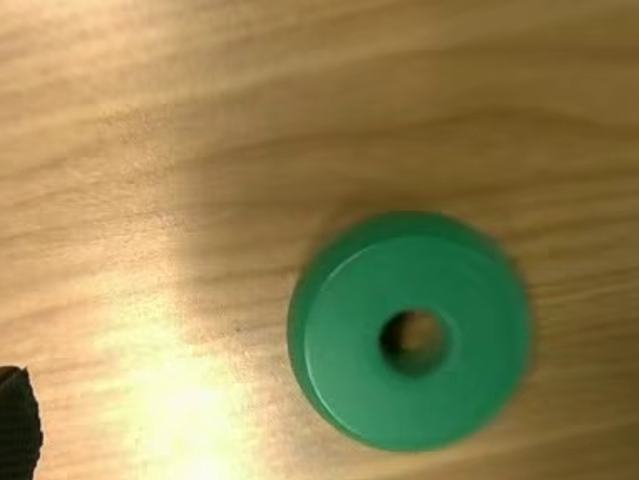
camera range to point (429, 178) ... 16 cm.
distance from camera to point (482, 233) ... 16 cm.
camera-to-point (127, 29) distance ... 16 cm.
point (388, 9) camera range ... 15 cm.
point (328, 91) distance to camera ... 16 cm.
